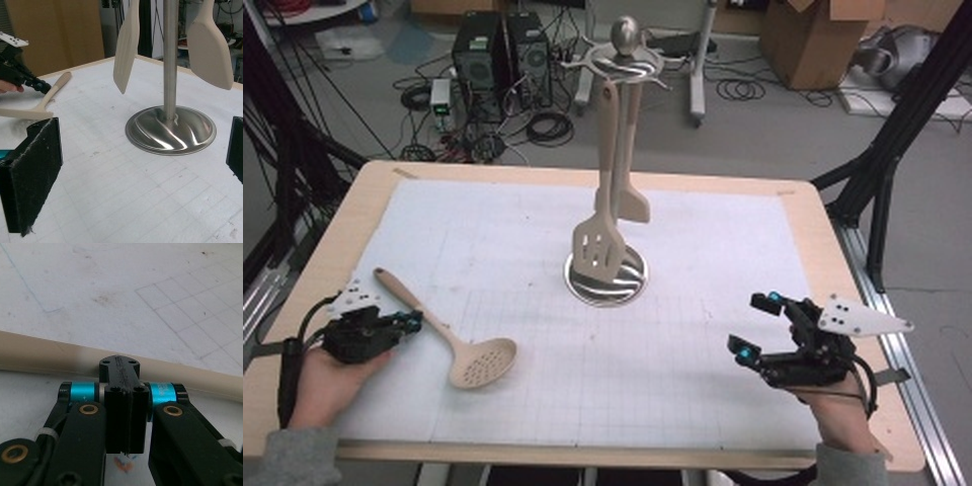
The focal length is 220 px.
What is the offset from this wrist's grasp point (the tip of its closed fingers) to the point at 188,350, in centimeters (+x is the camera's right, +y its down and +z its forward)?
(4.6, -1.6, 3.3)

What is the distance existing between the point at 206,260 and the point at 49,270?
5.74 inches

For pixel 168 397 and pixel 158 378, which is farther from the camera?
pixel 158 378

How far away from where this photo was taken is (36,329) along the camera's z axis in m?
0.13

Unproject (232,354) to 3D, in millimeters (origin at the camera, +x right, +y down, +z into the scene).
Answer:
(72, -6, 152)

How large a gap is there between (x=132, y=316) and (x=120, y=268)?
5.6cm

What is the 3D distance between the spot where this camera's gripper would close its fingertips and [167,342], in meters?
0.05

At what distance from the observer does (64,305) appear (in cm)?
15.0

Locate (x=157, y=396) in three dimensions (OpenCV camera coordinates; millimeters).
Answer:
(12, 11, 78)

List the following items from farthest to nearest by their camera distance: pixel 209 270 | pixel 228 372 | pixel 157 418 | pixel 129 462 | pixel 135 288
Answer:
1. pixel 209 270
2. pixel 135 288
3. pixel 228 372
4. pixel 129 462
5. pixel 157 418

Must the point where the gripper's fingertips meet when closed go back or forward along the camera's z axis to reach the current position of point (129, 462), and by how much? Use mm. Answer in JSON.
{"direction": "back", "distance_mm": 23}

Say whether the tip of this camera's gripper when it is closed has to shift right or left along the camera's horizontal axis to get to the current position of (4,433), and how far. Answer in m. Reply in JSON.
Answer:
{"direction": "left", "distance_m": 0.051}

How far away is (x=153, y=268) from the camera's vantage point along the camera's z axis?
0.636 ft

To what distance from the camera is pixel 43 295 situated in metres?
0.15

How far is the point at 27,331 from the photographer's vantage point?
13.2cm

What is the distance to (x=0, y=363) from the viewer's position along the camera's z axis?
0.317 feet

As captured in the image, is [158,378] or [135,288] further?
[135,288]

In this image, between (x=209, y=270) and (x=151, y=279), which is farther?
(x=209, y=270)

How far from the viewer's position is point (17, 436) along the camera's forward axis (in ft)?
0.32

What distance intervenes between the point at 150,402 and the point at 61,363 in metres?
0.04

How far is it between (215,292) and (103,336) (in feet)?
0.35

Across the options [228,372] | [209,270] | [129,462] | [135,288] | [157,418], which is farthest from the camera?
[209,270]

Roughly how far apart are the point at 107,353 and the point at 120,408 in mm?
39

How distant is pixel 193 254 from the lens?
219 millimetres

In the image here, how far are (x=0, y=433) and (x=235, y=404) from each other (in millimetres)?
122

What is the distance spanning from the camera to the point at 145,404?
0.244 ft

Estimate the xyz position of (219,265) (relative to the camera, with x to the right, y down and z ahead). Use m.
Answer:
(0.090, -0.092, 0.215)
